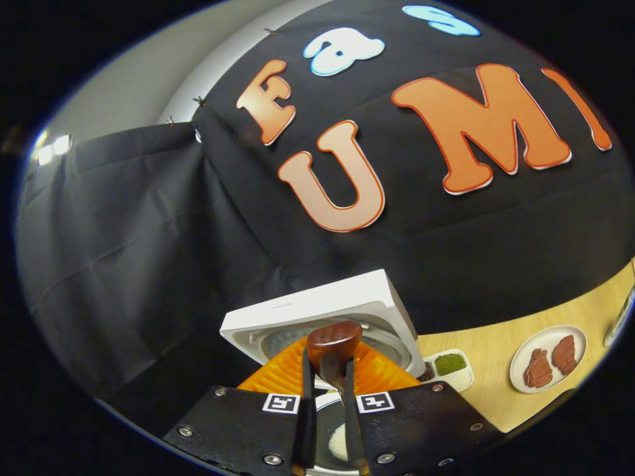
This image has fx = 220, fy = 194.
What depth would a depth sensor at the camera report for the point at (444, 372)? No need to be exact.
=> Approx. 315 mm.
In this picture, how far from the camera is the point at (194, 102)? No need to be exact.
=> Approx. 836 mm.
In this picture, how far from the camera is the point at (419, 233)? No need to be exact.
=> Approx. 476 mm.
